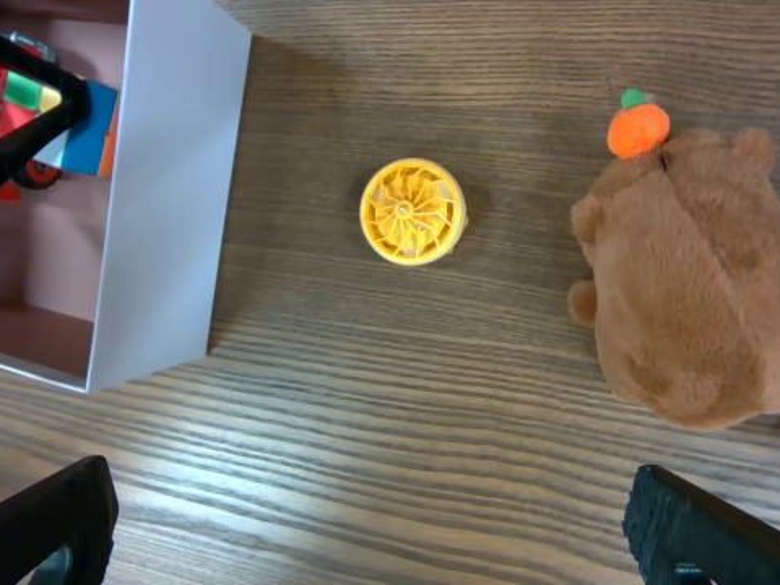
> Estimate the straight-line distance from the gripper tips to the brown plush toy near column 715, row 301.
approximately 13 cm
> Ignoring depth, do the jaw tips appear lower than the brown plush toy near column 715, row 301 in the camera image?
yes
